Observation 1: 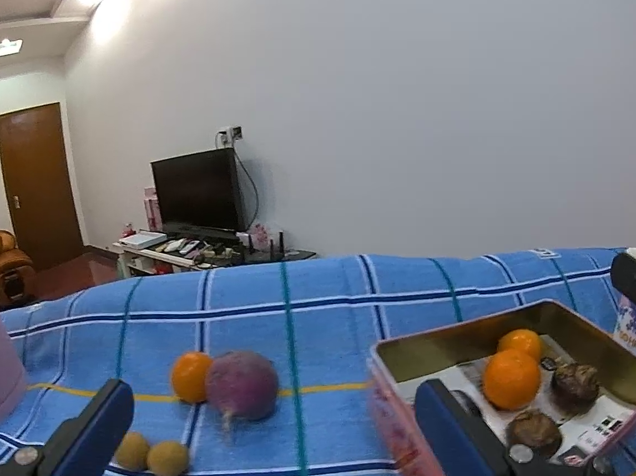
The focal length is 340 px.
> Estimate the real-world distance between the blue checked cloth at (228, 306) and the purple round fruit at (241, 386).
10.6 cm
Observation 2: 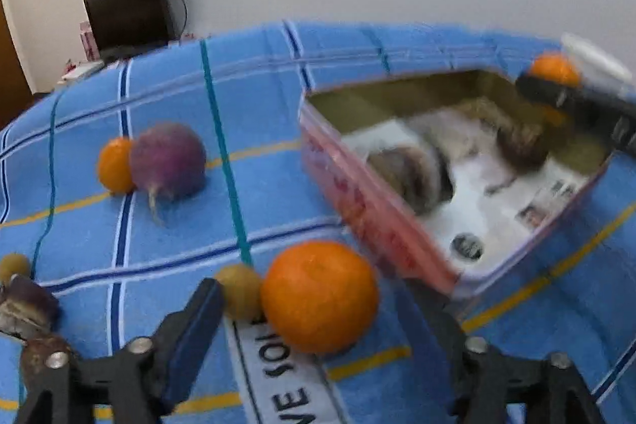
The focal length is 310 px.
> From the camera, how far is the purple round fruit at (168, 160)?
16.6 cm
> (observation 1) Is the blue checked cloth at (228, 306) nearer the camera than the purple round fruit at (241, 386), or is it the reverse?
the purple round fruit
